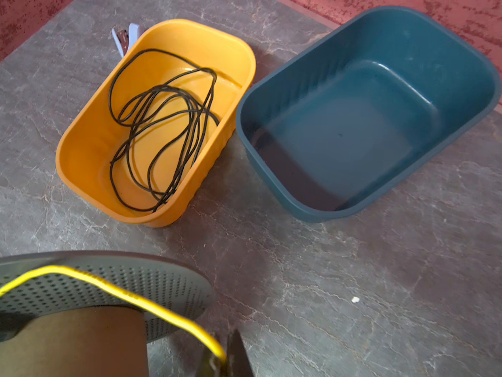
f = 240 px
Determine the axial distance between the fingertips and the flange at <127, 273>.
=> 3.9 cm
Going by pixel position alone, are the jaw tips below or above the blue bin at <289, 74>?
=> below
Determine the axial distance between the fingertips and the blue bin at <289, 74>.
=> 25.1 cm
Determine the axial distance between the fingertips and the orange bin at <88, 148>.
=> 24.8 cm
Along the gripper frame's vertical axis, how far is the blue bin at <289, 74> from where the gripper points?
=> 9.1 cm up
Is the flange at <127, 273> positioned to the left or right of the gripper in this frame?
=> left
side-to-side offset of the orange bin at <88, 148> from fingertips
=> 16.4 cm to the left
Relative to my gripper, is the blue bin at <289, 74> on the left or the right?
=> right
